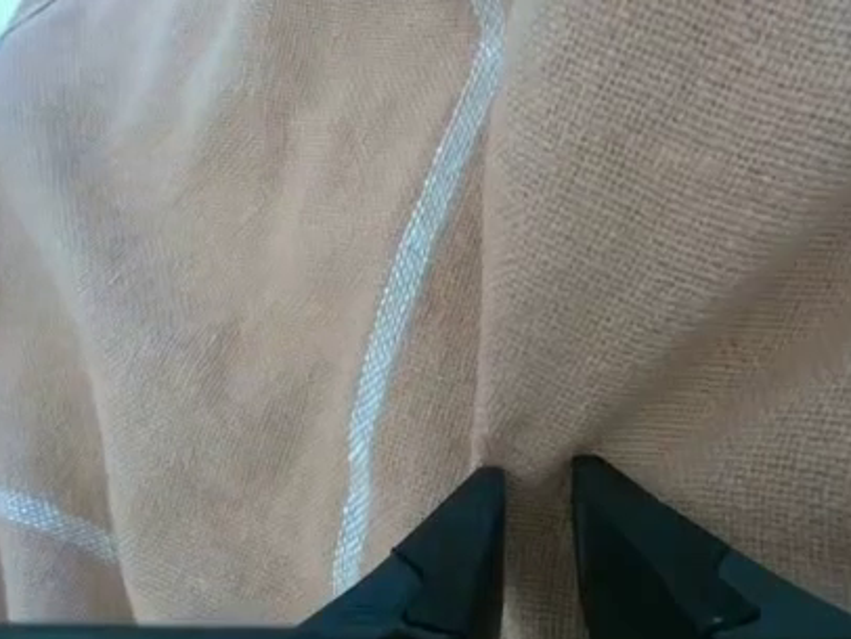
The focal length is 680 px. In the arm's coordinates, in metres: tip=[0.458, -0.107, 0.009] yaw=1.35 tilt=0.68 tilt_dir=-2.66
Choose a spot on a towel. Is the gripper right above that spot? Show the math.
Towel: at (525, 453)
Going straight down, the gripper lands at: (542, 501)
Error right in the picture ~ -0.001 m
Error up in the picture ~ 0.008 m
Picture right, in the arm's axes = (cos(yaw), sin(yaw)) = (cos(1.35), sin(1.35)) = (0.219, 0.976)
Picture up, in the arm's axes = (-sin(yaw), cos(yaw)) = (-0.976, 0.219)
Move = error right * picture right + error up * picture up = -0.001 * (0.219, 0.976) + 0.008 * (-0.976, 0.219) = (-0.008, 0.001) m
Target = tip + move = (0.458, -0.107) + (-0.008, 0.001) = (0.450, -0.106) m
Distance to move = sqrt((-0.008)**2 + 0.001**2) = 0.008 m
Lined up (within 0.02 m)? 0.008 < 0.02, so yes
